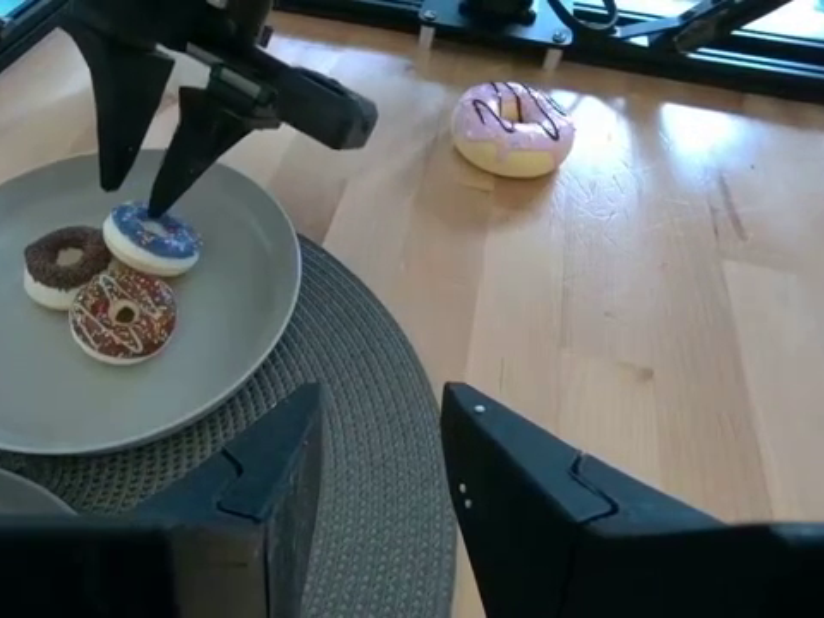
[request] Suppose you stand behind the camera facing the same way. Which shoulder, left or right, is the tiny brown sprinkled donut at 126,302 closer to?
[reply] Left
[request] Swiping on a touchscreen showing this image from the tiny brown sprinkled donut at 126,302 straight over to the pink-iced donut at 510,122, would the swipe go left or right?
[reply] Right
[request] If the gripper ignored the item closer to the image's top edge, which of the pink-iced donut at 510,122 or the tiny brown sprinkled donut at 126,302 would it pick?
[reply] The tiny brown sprinkled donut
